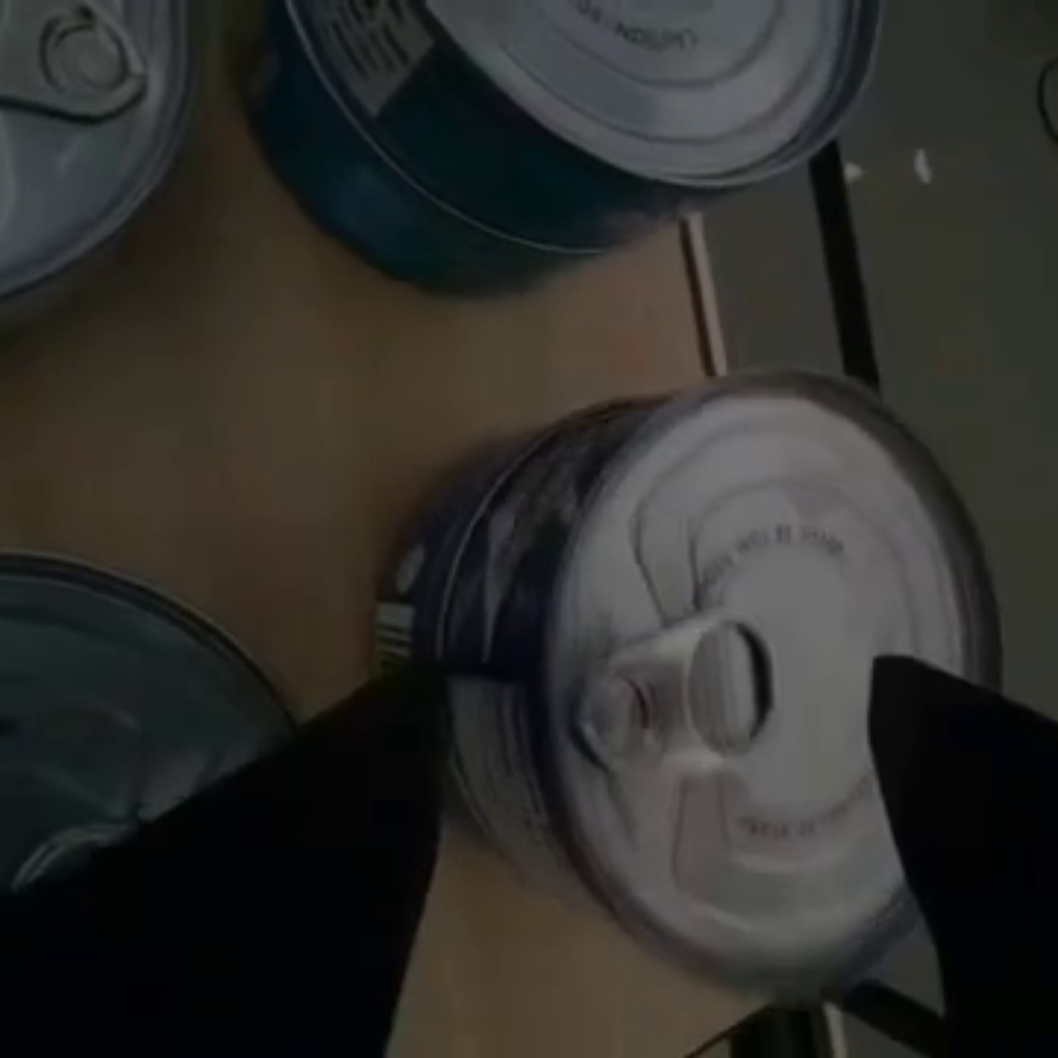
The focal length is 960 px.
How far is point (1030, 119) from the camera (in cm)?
170.4
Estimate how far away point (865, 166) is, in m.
1.489
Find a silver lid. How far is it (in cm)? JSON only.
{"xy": [695, 89], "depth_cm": 12.7}
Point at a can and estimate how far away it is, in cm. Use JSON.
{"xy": [662, 577], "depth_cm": 12.1}
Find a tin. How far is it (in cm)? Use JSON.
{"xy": [492, 130], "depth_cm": 12.3}
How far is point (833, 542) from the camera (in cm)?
13.2
